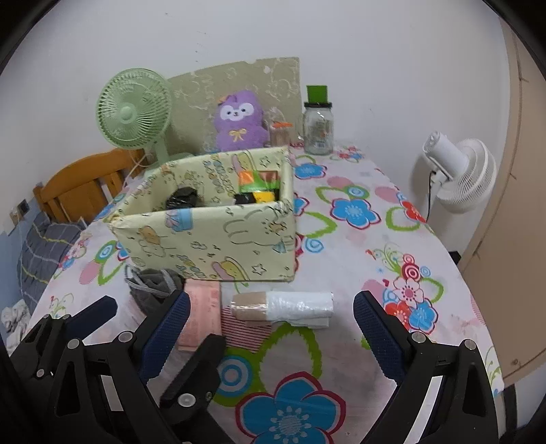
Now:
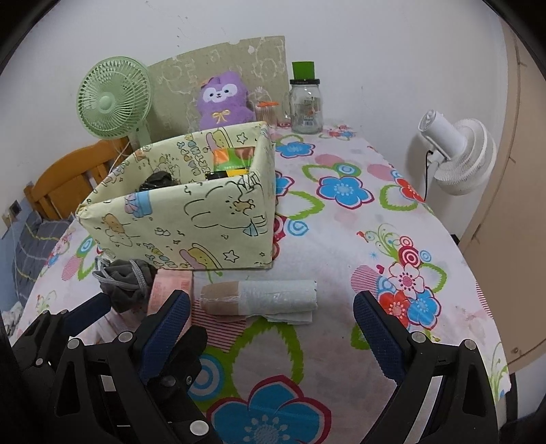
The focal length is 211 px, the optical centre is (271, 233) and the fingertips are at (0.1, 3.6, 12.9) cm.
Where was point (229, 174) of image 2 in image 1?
[255, 195]
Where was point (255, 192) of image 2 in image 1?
[288, 216]
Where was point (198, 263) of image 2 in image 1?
[227, 275]
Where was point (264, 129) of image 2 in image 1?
[287, 156]
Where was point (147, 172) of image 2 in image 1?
[172, 186]
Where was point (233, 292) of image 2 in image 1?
[262, 301]
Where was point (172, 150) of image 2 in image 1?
[198, 168]
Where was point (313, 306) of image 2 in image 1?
[330, 314]
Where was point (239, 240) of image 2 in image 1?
[268, 255]
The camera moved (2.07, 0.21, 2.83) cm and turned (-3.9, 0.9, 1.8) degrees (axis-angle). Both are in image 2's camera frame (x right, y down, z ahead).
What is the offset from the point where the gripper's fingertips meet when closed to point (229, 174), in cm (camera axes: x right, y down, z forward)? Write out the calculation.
In image 1: (255, 195)
Lens distortion: too large to triangulate
Estimated depth: about 21.2 cm
Right of the camera: about -4.4 cm
Down from the camera: about -6.3 cm
From the fingertips = (right, down, depth) - fingertips = (-4.4, -6.3, 21.2) - (0.1, 3.6, 12.9) = (-4.5, -9.9, 8.3) cm
Between the fingers? no
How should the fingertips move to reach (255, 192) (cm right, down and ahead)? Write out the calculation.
In image 1: (288, 216)
Lens distortion: small
With the camera's turn undone = (288, 216) rotated by (3.9, -0.9, -1.8) degrees = (284, 201)
Parallax in x = 284 - 255 = 29 px
Pixels from centre = 284 - 271 = 13 px
Depth = (focal length * move right - pixels from centre * move ahead) / parallax = (211 * 2.07 - 13 * 2.83) / 29 = (436.77 - 36.79) / 29 = 399.98 / 29 = 13.8 cm
Right of the camera = (x - centre x) * depth / focal length = (255 - 271) * 13.8 / 211 = -1.0 cm
Down from the camera = (y - centre y) * depth / focal length = (192 - 233) * 13.8 / 211 = -2.7 cm
From the fingertips = (right, down, depth) - fingertips = (-1.0, -2.7, 13.8) - (0.1, 3.6, 12.9) = (-1.1, -6.3, 0.9) cm
Between the fingers? no
